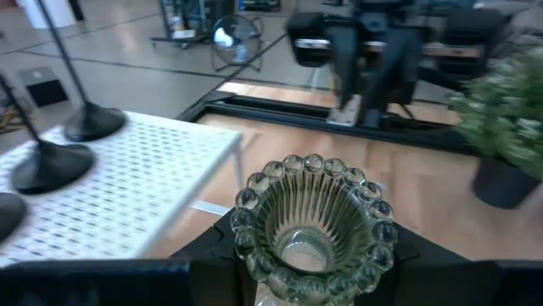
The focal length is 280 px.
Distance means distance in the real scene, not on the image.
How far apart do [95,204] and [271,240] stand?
0.20m

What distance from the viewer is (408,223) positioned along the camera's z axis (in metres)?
0.38

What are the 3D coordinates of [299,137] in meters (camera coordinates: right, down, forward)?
(0.054, -0.038, 0.572)

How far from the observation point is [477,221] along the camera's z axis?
38.1 centimetres

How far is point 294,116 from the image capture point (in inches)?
24.62

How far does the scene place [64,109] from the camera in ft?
8.22

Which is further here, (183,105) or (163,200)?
(183,105)

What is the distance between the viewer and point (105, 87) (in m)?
2.90

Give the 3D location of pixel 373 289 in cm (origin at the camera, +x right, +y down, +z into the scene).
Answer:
(2.5, 3.3, 6.8)

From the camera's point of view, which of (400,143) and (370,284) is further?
(400,143)

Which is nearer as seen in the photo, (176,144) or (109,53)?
(176,144)

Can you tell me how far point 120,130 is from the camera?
32.5cm

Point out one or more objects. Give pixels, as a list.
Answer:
- pale green glass holder (312, 223)

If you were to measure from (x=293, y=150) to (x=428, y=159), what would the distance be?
0.808ft

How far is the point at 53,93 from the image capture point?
8.483 ft

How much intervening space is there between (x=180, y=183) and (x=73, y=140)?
153 millimetres

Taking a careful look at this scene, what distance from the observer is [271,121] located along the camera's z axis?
0.62 m

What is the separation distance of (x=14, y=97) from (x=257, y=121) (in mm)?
448
